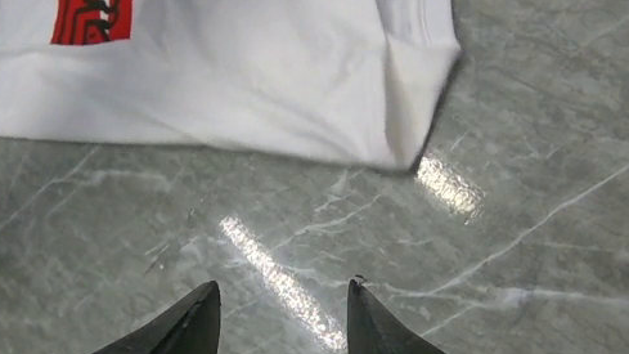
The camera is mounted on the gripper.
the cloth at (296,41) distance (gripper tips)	303 mm
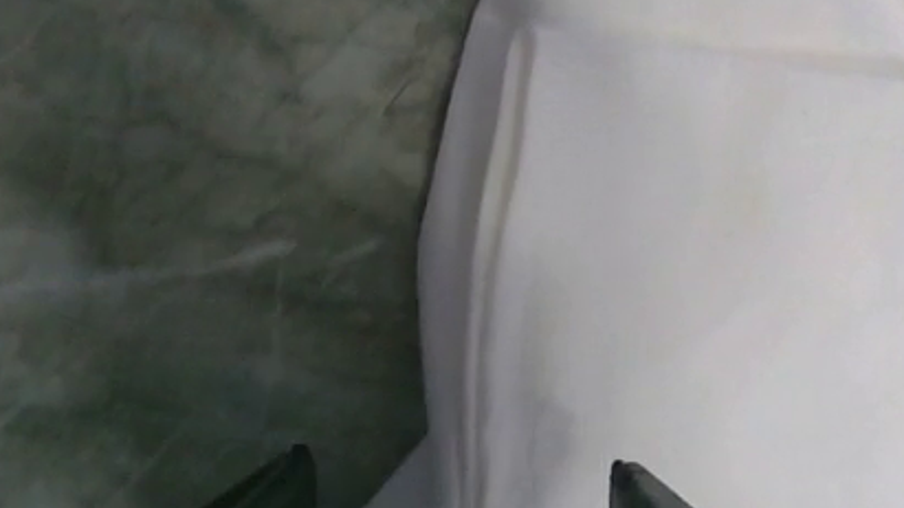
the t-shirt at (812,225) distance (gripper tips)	105 mm
